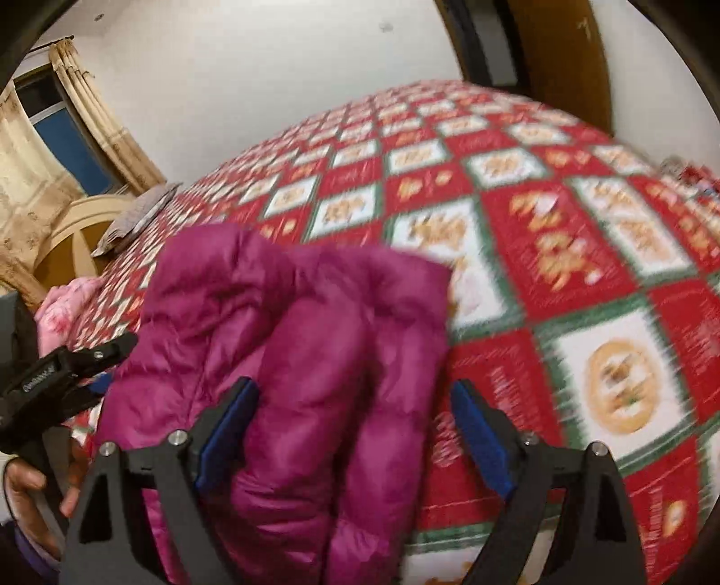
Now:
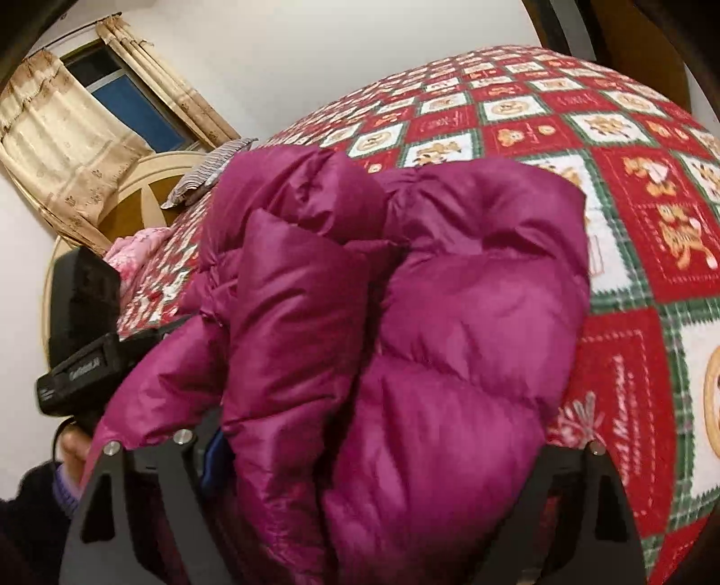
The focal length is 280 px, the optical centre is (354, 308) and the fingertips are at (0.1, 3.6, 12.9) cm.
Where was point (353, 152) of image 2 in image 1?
[271, 208]
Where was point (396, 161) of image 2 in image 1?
[308, 217]
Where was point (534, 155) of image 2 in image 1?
[427, 206]
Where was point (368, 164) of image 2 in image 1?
[284, 221]
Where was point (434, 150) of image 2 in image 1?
[341, 206]
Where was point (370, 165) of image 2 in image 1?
[285, 222]
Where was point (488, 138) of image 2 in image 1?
[389, 193]
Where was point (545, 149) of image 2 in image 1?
[437, 200]
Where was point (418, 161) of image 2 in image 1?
[327, 216]
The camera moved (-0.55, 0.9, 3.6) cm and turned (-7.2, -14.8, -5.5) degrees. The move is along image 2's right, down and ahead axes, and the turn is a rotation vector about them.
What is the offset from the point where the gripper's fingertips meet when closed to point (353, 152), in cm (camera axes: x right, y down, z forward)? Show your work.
Match in image 1: (271, 208)
Lens distortion: too large to triangulate
Depth: about 28.1 cm
Right of the camera: about -0.1 cm
Down from the camera: about -17.7 cm
Offset = (right, down, depth) - fingertips = (-0.1, -17.7, 28.1) - (0.1, 3.6, 12.9) = (-0.2, -21.3, 15.2) cm
Between the fingers? no
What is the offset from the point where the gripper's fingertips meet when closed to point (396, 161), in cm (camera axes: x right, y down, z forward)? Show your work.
Match in image 1: (308, 217)
Lens distortion: too large to triangulate
Depth: about 21.5 cm
Right of the camera: about 3.6 cm
Down from the camera: about -12.6 cm
Offset = (right, down, depth) - fingertips = (3.6, -12.6, 21.5) - (0.1, 3.6, 12.9) = (3.5, -16.2, 8.6) cm
Between the fingers? no
